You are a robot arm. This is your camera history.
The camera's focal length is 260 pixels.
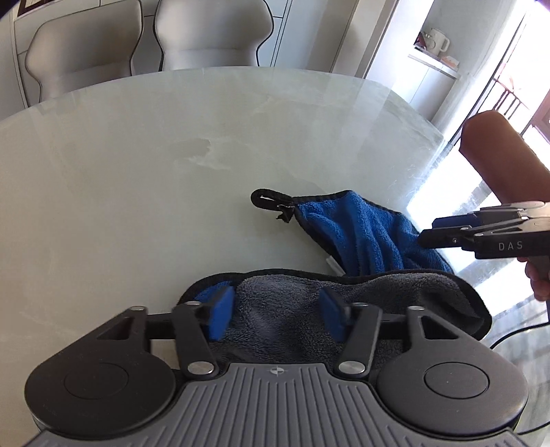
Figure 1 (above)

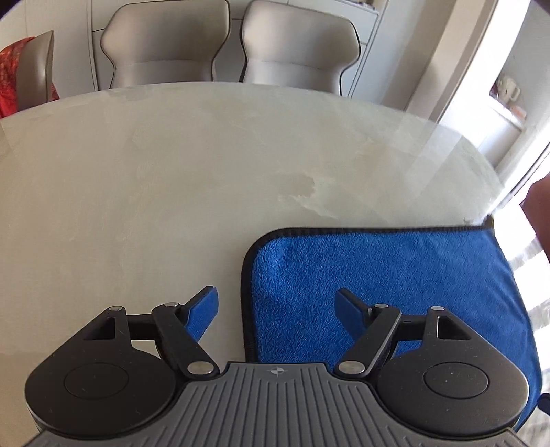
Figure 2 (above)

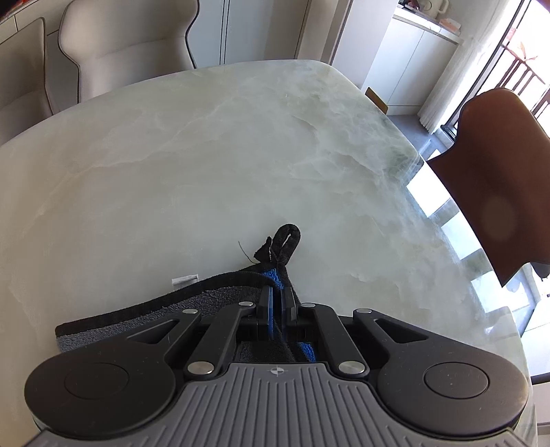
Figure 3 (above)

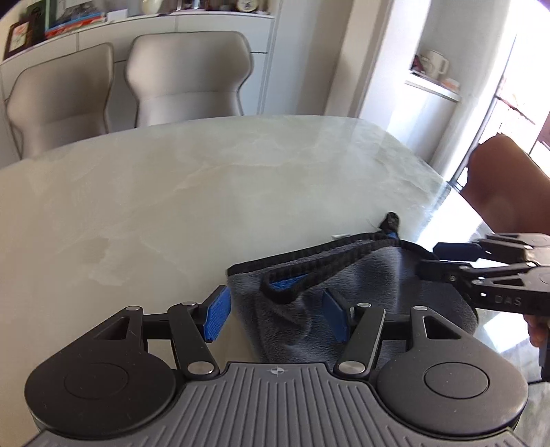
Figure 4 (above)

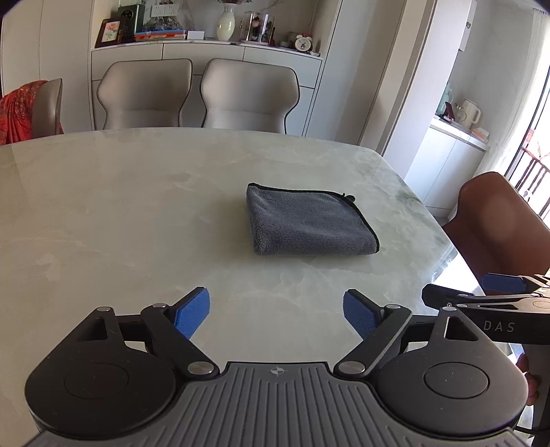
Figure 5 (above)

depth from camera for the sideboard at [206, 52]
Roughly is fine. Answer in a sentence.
I'd say 1024 millimeters.
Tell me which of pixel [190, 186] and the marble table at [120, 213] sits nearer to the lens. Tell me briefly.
Should be the marble table at [120, 213].
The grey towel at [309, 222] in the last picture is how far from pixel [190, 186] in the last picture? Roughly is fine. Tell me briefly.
About 218 millimeters apart.
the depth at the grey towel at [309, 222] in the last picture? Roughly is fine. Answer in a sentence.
The camera is 390 millimeters from the grey towel at [309, 222] in the last picture.
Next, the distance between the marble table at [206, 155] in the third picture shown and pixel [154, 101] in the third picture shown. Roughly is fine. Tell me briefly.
~129 millimeters
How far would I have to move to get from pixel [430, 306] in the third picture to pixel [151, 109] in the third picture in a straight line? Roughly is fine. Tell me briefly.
Estimated: 372 millimeters.
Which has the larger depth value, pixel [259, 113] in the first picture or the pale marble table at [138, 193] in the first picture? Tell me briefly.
Farther: pixel [259, 113] in the first picture
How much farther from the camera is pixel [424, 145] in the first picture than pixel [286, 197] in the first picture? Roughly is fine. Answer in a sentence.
Pixel [424, 145] in the first picture is 186 millimeters farther back.
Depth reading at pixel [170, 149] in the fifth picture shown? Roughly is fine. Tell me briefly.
519 millimeters or so.
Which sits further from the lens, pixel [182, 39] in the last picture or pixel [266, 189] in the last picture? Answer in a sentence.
Pixel [182, 39] in the last picture is the more distant one.
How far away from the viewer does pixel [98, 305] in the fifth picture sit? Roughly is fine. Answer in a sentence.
It's about 243 millimeters away.
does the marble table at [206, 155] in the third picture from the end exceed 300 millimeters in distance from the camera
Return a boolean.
false
